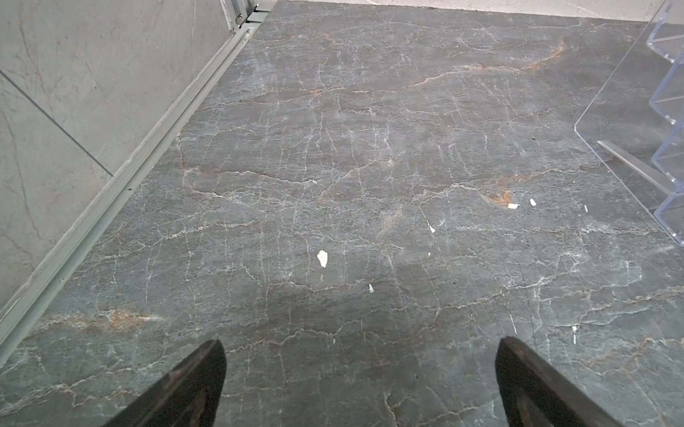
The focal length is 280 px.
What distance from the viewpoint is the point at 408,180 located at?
0.196 m

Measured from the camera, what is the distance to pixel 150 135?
0.298 meters

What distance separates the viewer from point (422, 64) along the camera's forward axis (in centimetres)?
26.6

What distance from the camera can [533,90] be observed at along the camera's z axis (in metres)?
0.235

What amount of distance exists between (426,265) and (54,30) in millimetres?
317

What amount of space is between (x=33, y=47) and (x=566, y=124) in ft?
1.334

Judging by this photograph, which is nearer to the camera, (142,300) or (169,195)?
(142,300)

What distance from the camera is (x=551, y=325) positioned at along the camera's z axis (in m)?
0.141

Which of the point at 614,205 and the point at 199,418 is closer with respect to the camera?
the point at 199,418

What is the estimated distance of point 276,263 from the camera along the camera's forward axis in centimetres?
17.3

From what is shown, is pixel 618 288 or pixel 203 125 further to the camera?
pixel 203 125

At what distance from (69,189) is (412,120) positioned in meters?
0.288

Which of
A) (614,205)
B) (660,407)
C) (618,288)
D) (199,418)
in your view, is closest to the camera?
(199,418)

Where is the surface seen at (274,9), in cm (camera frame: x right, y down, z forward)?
(-8.5, -24.5, 35.4)

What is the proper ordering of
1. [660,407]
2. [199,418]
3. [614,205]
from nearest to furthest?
[199,418] < [660,407] < [614,205]

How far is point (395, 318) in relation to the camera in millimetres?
151

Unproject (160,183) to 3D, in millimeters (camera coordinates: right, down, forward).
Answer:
(-133, -21, 216)

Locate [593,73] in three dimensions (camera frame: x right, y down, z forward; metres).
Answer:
(0.237, -0.123, 0.241)

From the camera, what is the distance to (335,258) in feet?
0.562

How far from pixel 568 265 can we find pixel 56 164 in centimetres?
37.1

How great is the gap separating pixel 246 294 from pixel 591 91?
0.318 m

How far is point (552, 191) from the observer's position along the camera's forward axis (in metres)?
0.181

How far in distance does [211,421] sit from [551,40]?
0.395 m
